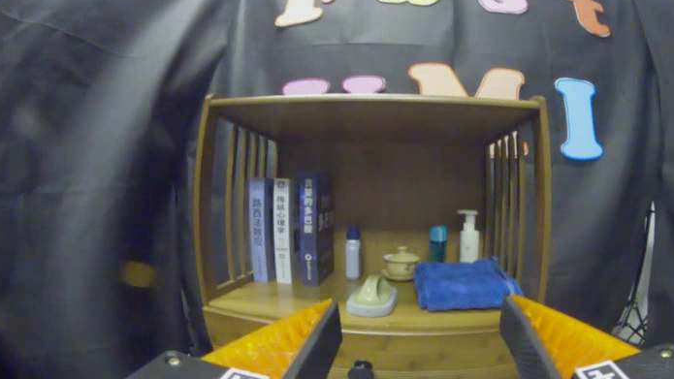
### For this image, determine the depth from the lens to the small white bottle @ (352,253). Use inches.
Maybe 27.4 in.

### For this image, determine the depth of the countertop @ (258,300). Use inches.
Maybe 21.1 in.

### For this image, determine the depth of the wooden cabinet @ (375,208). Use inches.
Maybe 30.6 in.

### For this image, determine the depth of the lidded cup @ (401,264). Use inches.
Maybe 25.9 in.

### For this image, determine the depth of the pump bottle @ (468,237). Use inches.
Maybe 25.7 in.

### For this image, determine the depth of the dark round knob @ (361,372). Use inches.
Maybe 15.6 in.

